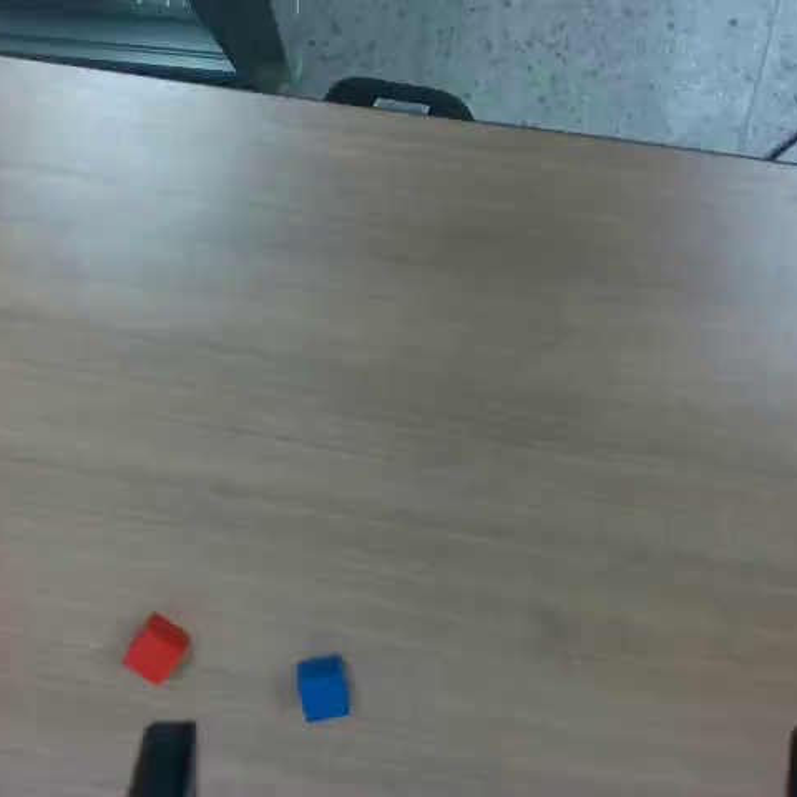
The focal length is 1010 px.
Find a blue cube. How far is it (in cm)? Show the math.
Location: (321, 676)
Edges: (317, 658), (330, 719)
Apparent size = √((330 − 317)² + (719 − 658)²) = 62 px
Actual size ≈ 3.4 cm
Distance = focal length × actual size ÷ apparent size = 1010 × 3.4 ÷ 62 = 55.4 cm
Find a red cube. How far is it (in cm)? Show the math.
Location: (160, 646)
Edges: (141, 676), (174, 624)
Apparent size = √((174 − 141)² + (676 − 624)²) = 62 px
Actual size ≈ 3.4 cm
Distance = focal length × actual size ÷ apparent size = 1010 × 3.4 ÷ 62 = 55.4 cm
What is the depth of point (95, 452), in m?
0.574
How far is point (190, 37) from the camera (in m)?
1.072
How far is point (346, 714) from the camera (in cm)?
56.8
